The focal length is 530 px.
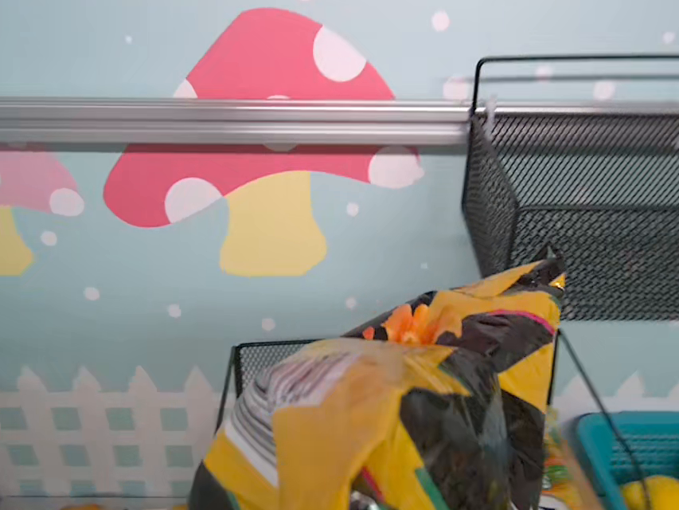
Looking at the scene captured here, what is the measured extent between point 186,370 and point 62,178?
22.2cm

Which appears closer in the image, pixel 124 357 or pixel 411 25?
pixel 411 25

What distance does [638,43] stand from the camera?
1.461 feet

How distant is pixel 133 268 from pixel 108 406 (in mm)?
169

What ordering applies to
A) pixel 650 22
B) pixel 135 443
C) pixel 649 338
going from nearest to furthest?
pixel 650 22 < pixel 649 338 < pixel 135 443

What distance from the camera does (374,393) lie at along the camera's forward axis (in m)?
0.099

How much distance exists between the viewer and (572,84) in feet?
1.511

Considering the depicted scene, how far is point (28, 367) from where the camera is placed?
593mm

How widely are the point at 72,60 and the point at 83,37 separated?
2.2 cm

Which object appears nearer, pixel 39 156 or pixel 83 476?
pixel 39 156

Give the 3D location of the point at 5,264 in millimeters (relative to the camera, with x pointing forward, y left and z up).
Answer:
(541, 328, -7)

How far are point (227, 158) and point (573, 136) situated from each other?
1.006 feet

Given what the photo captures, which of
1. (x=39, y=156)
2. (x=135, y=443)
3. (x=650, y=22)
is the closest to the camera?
(x=650, y=22)

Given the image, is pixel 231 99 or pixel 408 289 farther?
pixel 408 289

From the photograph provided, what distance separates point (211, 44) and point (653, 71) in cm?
38.6

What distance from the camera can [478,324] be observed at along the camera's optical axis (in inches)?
6.04

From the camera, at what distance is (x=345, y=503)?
8.3 cm

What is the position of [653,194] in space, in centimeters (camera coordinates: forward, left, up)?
(45.7, -27.8, 5.0)

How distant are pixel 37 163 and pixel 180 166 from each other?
0.131 meters

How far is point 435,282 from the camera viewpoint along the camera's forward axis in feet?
1.781

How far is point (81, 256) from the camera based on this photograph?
538mm

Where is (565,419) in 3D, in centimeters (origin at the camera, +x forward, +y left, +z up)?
(60.5, -26.0, -17.5)

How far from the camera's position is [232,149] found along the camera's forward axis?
493mm
